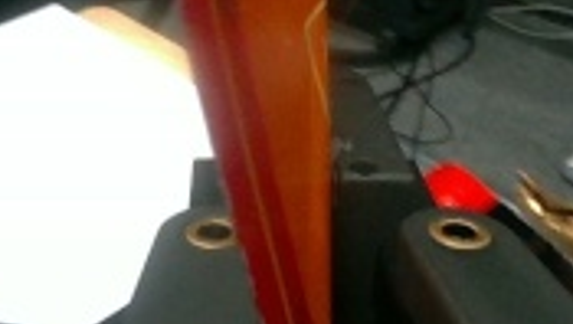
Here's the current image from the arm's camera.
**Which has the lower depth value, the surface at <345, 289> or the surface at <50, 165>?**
the surface at <345, 289>

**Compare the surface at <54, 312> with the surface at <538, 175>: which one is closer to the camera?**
the surface at <54, 312>

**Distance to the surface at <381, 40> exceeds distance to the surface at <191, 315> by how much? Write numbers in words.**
one hundred eighty-four centimetres

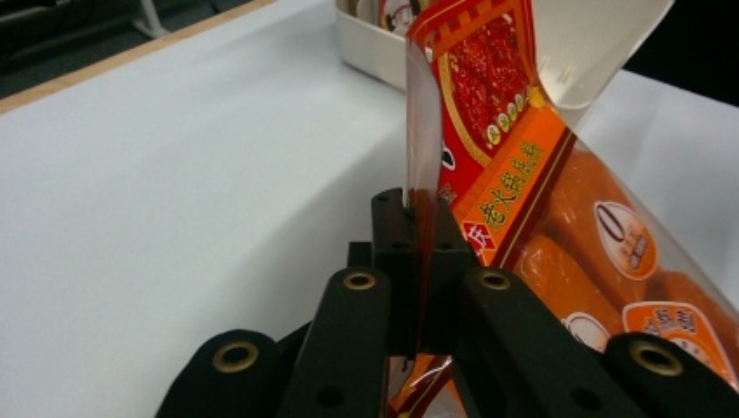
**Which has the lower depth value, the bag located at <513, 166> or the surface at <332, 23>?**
the bag located at <513, 166>

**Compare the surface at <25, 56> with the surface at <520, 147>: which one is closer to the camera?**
the surface at <520, 147>

